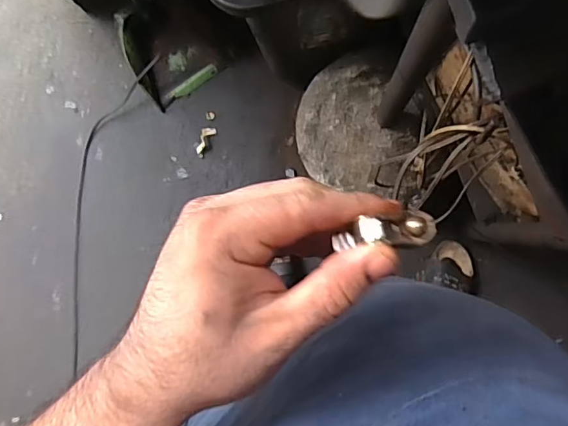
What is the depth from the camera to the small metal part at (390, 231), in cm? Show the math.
Edges: (332, 237), (436, 229)
True size across the view ≈ 4.6 cm
Size in the image = √((436 − 332)² + (237 − 229)²) = 104 px
Focal length ≈ 490 px
Distance from the camera = focal length × true size / size in the image = 490 × 4.6 / 104 = 21.7 cm
